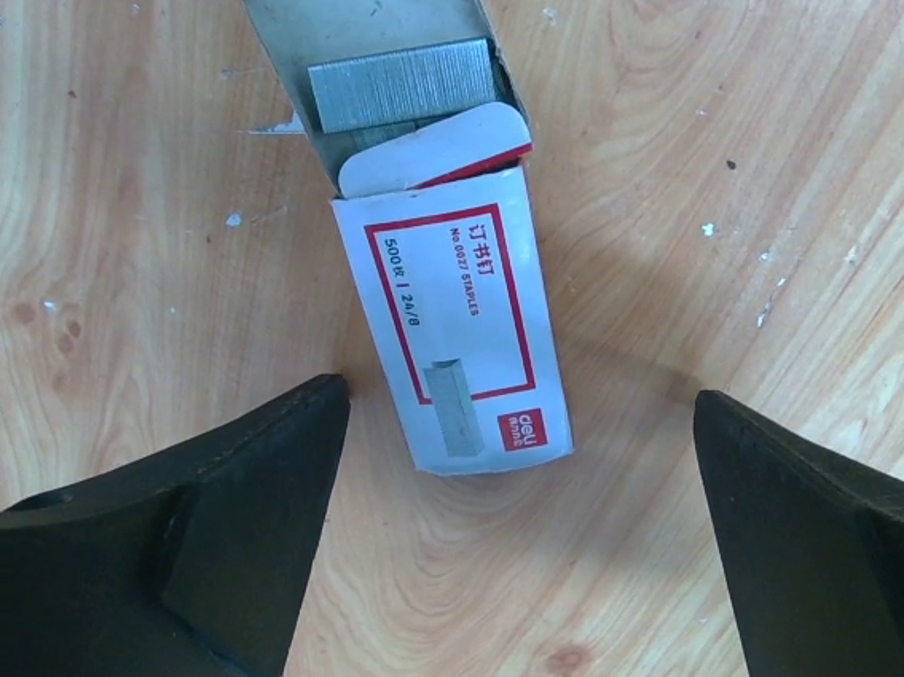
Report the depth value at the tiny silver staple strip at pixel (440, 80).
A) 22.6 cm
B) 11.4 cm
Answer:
B) 11.4 cm
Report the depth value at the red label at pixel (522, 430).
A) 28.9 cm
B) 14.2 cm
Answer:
B) 14.2 cm
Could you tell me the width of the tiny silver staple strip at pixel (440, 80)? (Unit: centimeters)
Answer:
1.2 cm
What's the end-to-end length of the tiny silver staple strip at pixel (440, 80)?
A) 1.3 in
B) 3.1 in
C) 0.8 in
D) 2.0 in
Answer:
A) 1.3 in
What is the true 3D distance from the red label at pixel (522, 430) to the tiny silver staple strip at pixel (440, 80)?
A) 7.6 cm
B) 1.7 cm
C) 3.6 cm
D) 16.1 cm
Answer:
A) 7.6 cm
